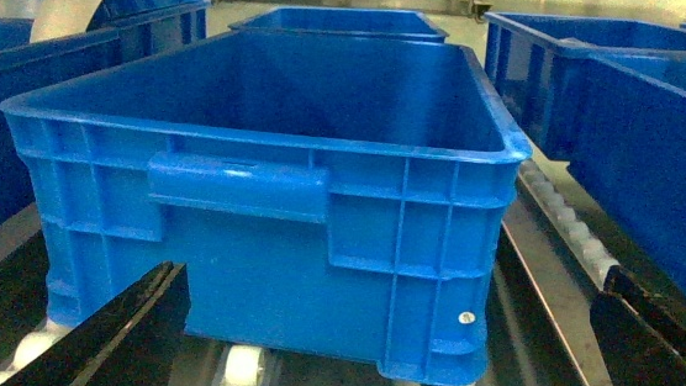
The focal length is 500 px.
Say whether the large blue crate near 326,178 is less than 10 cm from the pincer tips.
no
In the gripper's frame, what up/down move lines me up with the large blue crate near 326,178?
8.3 cm down
